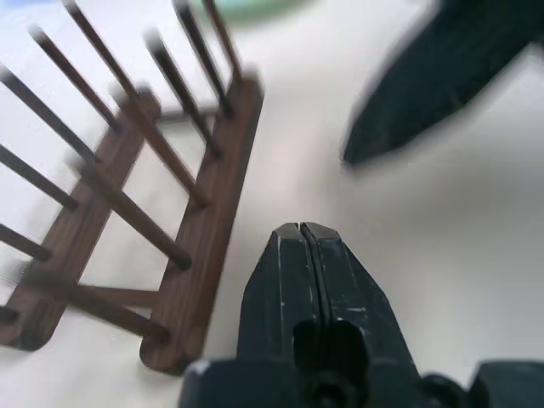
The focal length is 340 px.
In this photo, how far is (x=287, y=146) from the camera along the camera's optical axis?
0.717 feet

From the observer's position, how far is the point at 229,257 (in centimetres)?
18.3

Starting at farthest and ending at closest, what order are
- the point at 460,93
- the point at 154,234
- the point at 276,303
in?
the point at 154,234, the point at 460,93, the point at 276,303

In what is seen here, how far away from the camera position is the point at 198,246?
0.172m

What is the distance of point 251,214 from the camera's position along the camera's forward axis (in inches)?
7.74

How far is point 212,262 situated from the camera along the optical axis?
17.2 centimetres

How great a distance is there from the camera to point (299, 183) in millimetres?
199

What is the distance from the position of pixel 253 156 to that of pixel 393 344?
0.175 metres

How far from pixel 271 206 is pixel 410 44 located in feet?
0.371

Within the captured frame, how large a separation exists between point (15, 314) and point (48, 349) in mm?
28

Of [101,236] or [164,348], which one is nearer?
[164,348]

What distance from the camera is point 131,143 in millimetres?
248

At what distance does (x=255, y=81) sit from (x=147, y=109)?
3.72 inches

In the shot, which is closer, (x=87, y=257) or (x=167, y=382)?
(x=167, y=382)

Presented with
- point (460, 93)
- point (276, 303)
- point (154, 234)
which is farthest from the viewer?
point (154, 234)

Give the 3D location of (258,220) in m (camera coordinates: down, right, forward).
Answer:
(0.009, -0.008, 0.193)

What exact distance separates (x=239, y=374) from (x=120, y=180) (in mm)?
218

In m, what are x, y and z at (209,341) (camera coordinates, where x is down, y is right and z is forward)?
(0.065, -0.030, 0.159)

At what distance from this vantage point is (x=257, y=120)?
0.769 ft

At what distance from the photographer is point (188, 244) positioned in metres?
0.175

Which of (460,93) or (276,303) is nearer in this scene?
(276,303)

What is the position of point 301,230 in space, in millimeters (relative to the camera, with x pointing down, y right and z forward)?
(7, 8, 90)

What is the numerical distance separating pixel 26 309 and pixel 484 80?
238mm
